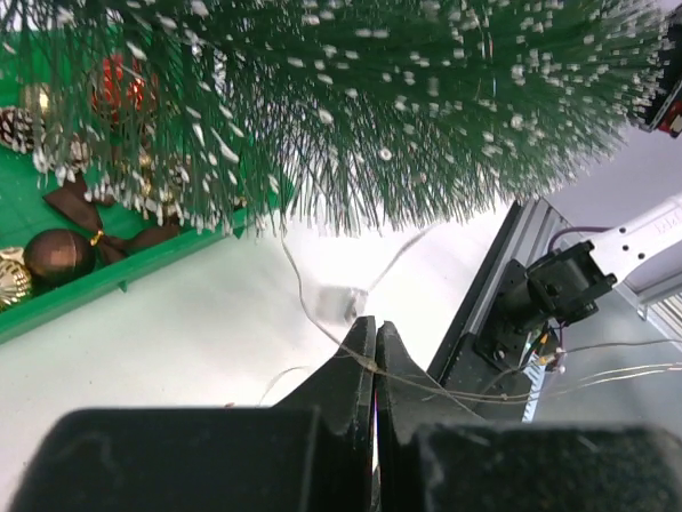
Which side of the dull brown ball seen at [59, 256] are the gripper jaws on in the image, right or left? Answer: right
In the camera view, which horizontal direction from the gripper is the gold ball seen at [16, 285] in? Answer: left
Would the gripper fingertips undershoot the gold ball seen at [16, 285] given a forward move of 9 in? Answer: Nope.
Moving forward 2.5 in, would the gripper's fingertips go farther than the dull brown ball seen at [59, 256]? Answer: Nope.
